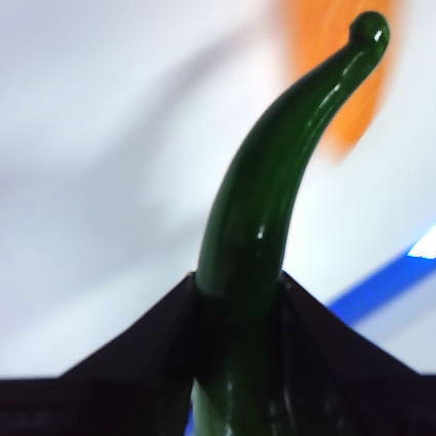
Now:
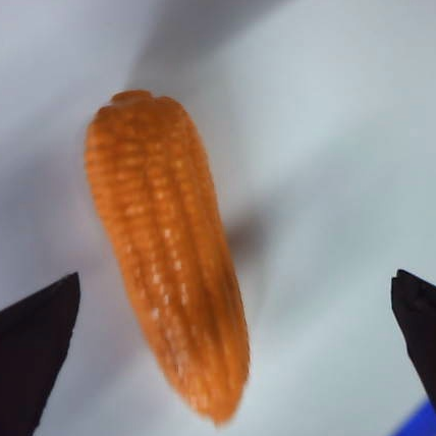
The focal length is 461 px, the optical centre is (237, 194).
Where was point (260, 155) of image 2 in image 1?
out of view
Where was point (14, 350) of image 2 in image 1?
on the gripper
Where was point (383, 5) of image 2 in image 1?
out of view
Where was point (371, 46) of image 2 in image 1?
out of view
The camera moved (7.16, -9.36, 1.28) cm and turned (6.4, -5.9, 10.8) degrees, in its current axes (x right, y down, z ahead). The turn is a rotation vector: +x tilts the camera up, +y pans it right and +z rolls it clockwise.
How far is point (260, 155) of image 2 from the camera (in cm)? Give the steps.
In image 1: out of view, so can't triangulate
Depth by eye ≈ 22.0 cm
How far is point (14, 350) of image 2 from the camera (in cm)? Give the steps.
In image 1: it moves with the camera, so can't triangulate
Depth by eye ≈ 8.8 cm
